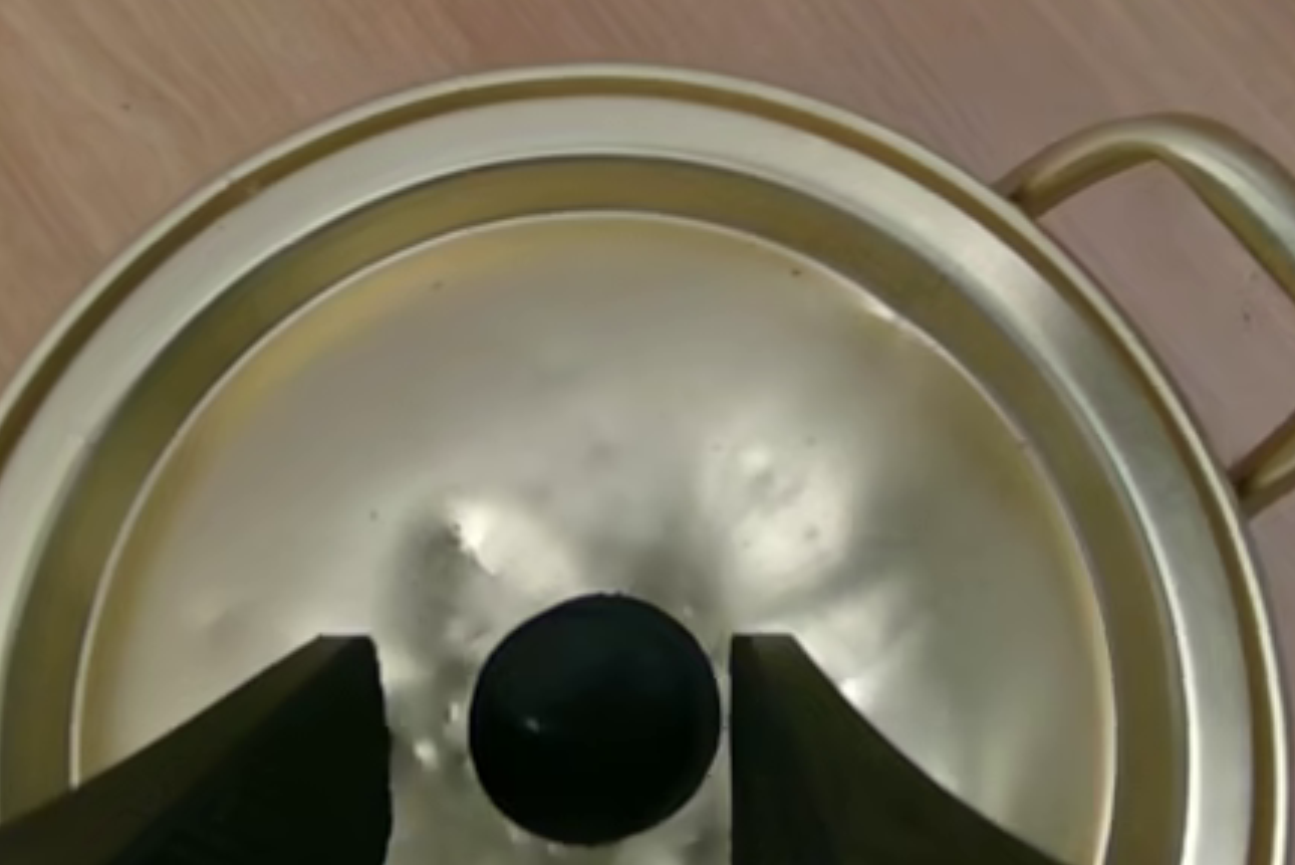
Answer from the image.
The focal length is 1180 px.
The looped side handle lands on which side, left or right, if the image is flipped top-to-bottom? right
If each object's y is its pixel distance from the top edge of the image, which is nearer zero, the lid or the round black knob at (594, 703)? the lid
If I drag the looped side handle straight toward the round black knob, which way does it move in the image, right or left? left
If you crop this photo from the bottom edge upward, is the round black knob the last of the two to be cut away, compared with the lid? no
